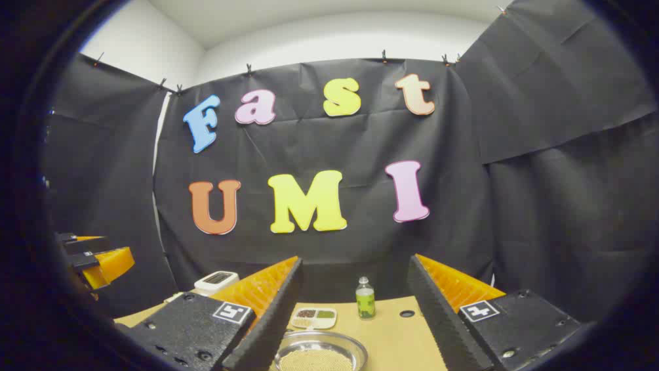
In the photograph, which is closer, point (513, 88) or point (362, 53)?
point (513, 88)

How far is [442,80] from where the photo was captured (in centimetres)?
96.7

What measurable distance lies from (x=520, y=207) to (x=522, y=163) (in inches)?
8.20

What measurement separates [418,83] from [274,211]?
110.5 centimetres

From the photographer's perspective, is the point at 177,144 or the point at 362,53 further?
the point at 362,53

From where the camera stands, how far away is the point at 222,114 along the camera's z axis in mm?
1028

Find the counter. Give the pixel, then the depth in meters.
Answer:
(390, 337), 0.487 meters

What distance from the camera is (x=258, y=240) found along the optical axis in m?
0.975

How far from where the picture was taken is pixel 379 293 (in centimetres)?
88.4

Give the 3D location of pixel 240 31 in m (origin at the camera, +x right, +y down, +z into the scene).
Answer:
(-0.934, -1.664, 1.395)

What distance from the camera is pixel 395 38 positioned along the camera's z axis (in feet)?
4.223

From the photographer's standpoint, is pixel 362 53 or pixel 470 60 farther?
pixel 362 53

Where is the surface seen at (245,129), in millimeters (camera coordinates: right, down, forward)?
(-462, -339, 1049)

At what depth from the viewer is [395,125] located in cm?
97.5

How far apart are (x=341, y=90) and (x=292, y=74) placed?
0.337 m

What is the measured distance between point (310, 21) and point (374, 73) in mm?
1165

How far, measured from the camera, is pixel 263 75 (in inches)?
43.21

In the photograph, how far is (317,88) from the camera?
3.528ft
